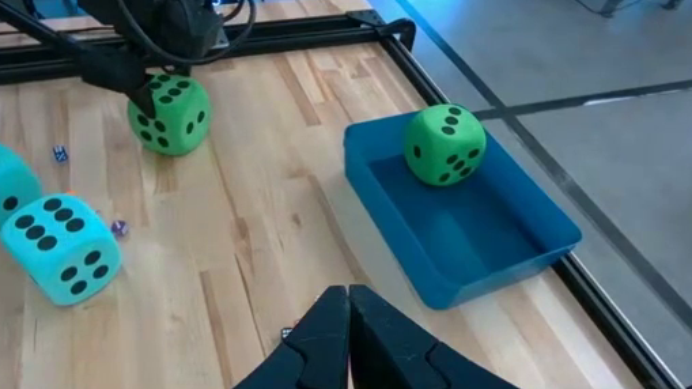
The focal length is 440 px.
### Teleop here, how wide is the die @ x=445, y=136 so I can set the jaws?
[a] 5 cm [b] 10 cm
[b]

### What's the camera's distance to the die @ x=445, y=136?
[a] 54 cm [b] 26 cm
[a]

